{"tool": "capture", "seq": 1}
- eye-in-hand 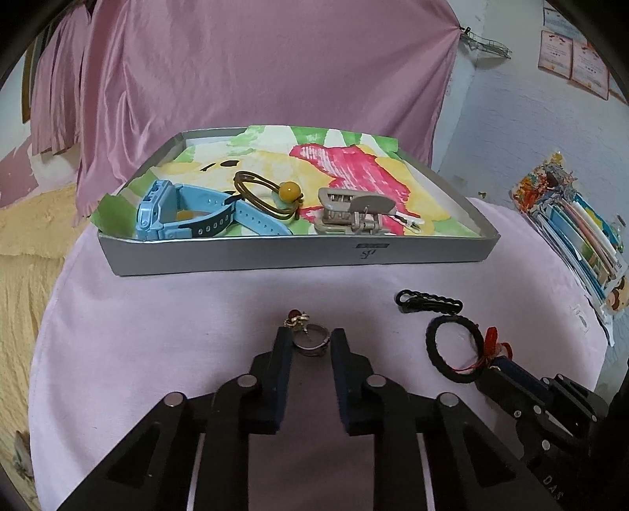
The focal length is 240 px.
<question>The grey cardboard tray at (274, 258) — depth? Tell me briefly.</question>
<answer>Approximately 14.8 centimetres.</answer>
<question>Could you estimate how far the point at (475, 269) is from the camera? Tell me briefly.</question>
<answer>Its depth is about 20.6 centimetres.</answer>
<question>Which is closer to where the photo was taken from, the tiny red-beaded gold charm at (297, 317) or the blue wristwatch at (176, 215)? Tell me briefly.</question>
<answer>The tiny red-beaded gold charm is nearer the lens.</answer>
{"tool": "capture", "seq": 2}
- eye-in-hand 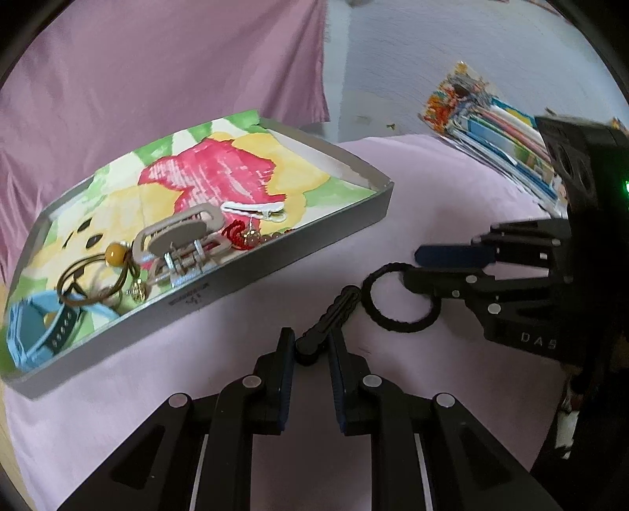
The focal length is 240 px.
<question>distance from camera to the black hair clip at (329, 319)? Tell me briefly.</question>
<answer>The depth is 12.9 centimetres.</answer>
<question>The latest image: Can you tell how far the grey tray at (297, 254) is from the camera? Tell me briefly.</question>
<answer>I'd say 15.3 centimetres.</answer>
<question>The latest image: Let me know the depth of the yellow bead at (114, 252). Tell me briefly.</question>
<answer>Approximately 12.6 centimetres.</answer>
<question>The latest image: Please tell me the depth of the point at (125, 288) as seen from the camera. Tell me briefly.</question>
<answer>Somewhere near 13.3 centimetres.</answer>
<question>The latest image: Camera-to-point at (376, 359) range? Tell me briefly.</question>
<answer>12.3 centimetres or so.</answer>
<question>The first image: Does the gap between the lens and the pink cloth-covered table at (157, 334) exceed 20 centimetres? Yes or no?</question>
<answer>No</answer>
